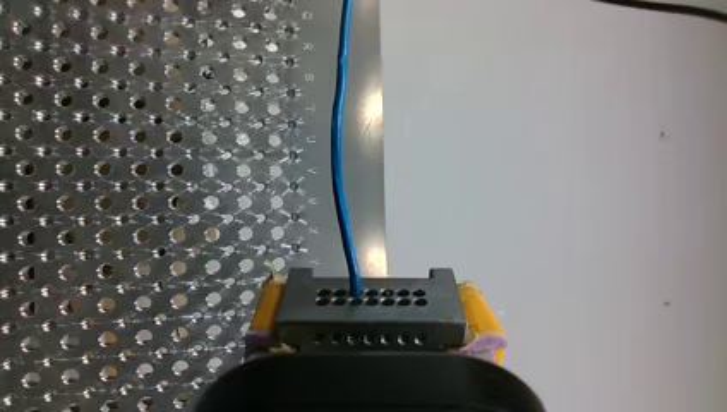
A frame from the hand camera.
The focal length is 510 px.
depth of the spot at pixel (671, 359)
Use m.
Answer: About 0.418 meters from the camera.
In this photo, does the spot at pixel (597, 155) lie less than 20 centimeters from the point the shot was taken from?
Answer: No.
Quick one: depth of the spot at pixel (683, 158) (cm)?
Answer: Around 42.3 centimeters.
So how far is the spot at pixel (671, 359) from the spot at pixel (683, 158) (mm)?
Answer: About 163 millimeters, straight-line.
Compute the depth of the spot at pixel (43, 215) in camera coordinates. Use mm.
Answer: Close to 295 millimeters.
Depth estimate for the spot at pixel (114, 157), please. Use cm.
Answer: I'd estimate 30.6 centimeters.
